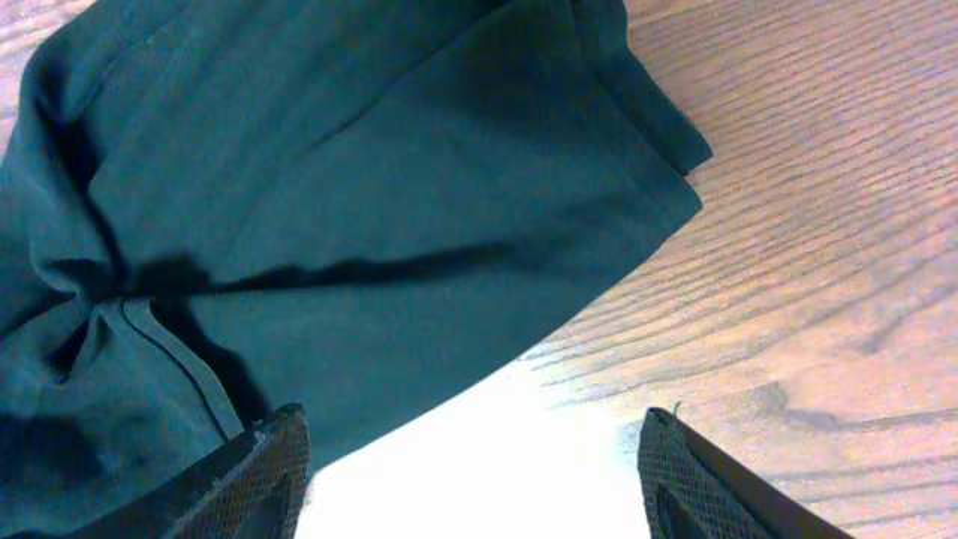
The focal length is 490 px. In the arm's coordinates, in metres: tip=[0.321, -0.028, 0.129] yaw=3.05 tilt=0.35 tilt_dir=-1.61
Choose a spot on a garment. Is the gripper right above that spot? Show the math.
Garment: pixel (334, 189)
Going straight down, the gripper lands at: (480, 315)
Gap right in the picture ~ -0.071 m
Gap up in the picture ~ 0.059 m
Picture right, in the arm's axes = (cos(yaw), sin(yaw)) = (cos(3.05), sin(3.05)) = (-0.996, 0.091)
Picture up, in the arm's axes = (-sin(yaw), cos(yaw)) = (-0.091, -0.996)
Move = gap right * picture right + gap up * picture up = -0.071 * (-0.996, 0.091) + 0.059 * (-0.091, -0.996) = (0.065, -0.065) m
New position = tip + move = (0.321, -0.028) + (0.065, -0.065) = (0.386, -0.093) m
Distance to move = sqrt(0.065**2 + (-0.065)**2) = 0.092 m
Lined up (within 0.02 m)? 0.092 >= 0.02, so no
